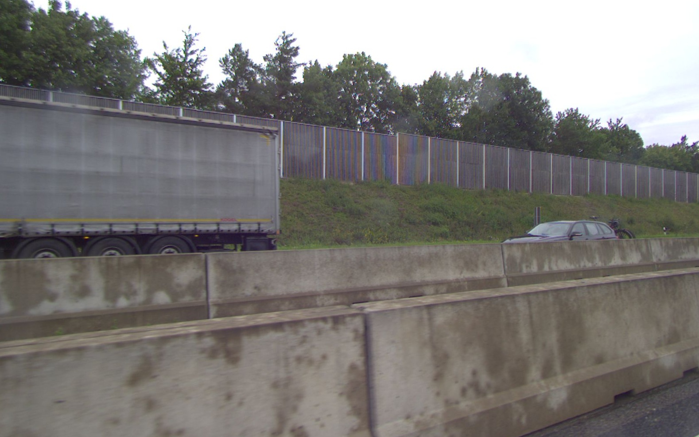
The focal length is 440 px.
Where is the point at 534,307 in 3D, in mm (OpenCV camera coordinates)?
(1357, 626, 3253)

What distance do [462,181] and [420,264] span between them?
134 feet

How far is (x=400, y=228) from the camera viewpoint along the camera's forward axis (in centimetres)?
3216

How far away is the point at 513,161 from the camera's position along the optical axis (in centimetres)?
5133

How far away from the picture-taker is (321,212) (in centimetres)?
1307

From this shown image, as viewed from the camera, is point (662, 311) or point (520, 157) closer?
point (662, 311)

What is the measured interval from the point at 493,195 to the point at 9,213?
42.5 m

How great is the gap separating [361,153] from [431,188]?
7401mm

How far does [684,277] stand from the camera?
4.55 meters

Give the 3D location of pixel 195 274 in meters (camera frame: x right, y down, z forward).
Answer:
(-2.09, 0.72, 5.86)

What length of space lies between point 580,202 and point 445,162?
64.8 feet

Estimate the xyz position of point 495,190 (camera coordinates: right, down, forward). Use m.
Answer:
(15.68, -2.86, 47.18)

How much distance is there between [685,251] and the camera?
13509mm

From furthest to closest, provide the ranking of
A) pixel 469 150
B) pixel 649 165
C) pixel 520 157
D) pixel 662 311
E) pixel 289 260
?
pixel 649 165, pixel 520 157, pixel 469 150, pixel 289 260, pixel 662 311

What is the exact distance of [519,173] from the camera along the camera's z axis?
52000mm

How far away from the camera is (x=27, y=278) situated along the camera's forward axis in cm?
486

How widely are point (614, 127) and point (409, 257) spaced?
73.5m

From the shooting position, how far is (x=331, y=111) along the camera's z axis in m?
40.0

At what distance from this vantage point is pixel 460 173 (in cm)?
4673

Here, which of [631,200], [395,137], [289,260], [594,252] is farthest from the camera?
[631,200]

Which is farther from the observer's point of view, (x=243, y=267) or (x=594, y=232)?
(x=594, y=232)

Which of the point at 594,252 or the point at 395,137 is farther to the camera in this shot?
the point at 395,137

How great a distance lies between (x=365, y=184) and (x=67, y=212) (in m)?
29.4
